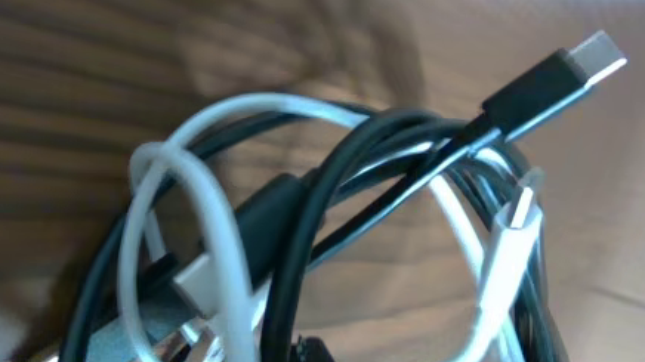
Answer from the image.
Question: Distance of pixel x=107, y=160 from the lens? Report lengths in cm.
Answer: ~9.3 cm

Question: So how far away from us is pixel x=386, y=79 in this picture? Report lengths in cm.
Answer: ~16.5 cm

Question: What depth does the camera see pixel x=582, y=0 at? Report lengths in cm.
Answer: ~31.5 cm

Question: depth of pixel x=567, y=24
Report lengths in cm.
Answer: ~30.3 cm

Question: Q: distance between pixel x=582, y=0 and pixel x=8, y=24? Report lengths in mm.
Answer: ~332 mm

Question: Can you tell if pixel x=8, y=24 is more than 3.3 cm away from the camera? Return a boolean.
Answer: True

